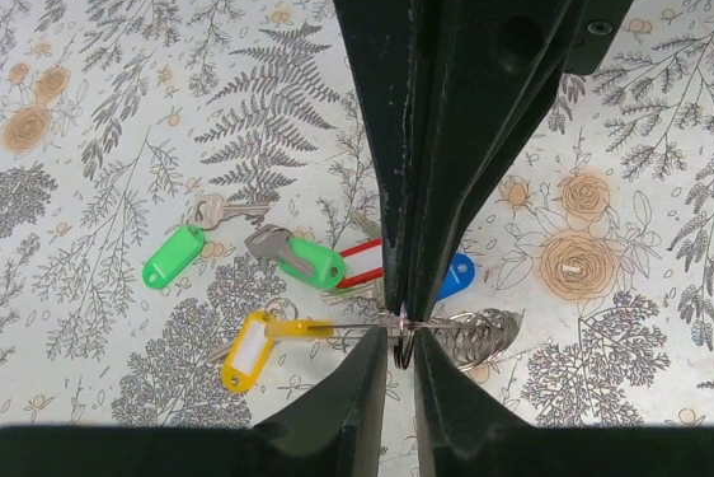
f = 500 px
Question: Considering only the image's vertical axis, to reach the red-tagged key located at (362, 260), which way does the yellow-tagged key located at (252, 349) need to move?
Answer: up

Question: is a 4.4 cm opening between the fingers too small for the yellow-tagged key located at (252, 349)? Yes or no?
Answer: no

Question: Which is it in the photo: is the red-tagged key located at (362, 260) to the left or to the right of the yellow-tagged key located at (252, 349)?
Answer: right

